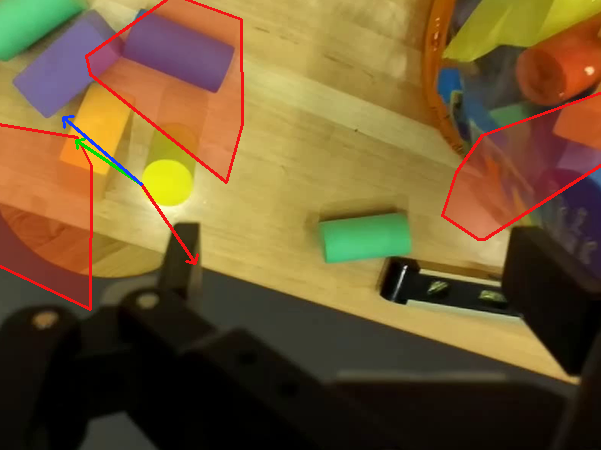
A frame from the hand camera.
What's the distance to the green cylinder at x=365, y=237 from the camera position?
Approx. 472 mm.
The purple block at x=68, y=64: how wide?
Approx. 38 mm.
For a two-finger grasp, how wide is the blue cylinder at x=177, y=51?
Approx. 36 mm.
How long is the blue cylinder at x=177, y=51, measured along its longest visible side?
Approx. 73 mm.
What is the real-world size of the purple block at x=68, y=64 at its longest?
Approx. 81 mm.
